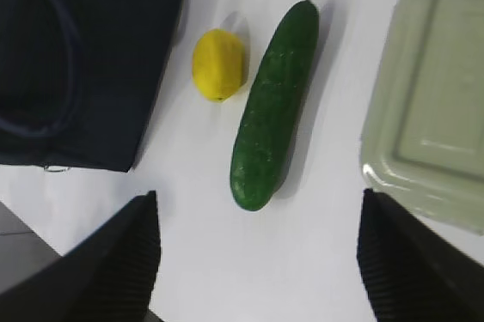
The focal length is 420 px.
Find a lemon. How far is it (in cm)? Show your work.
Position in the image: (217, 61)
Edges: (215, 101), (220, 29)
Size in the image = √((220 - 215)² + (101 - 29)²) = 72 px
True size ≈ 6.7 cm
Depth = focal length · true size / size in the image = 420 · 6.7 / 72 = 39.1 cm
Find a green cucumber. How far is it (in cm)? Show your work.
Position in the image: (265, 134)
Edges: (244, 208), (303, 1)
Size in the image = √((303 - 244)² + (208 - 1)²) = 215 px
True size ≈ 17.4 cm
Depth = focal length · true size / size in the image = 420 · 17.4 / 215 = 34.0 cm
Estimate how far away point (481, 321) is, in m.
0.063
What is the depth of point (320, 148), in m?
0.348
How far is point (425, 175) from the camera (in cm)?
22.6
